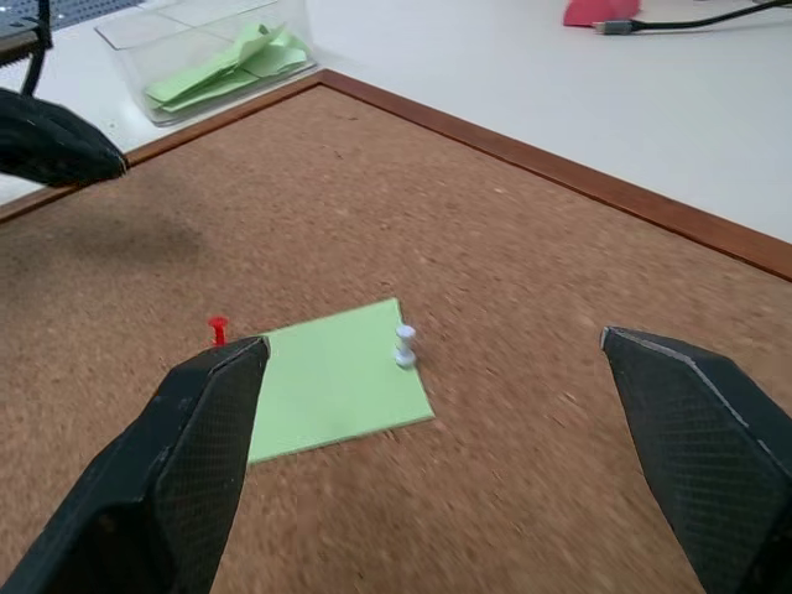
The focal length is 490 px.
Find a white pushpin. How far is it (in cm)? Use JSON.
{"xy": [402, 353], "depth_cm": 16.1}
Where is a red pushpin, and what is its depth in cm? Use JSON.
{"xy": [218, 322], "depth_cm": 16.8}
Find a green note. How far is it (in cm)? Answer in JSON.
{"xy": [334, 386], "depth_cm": 16.0}
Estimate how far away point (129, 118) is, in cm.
37.1
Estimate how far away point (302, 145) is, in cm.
28.3
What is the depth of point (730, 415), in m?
0.065
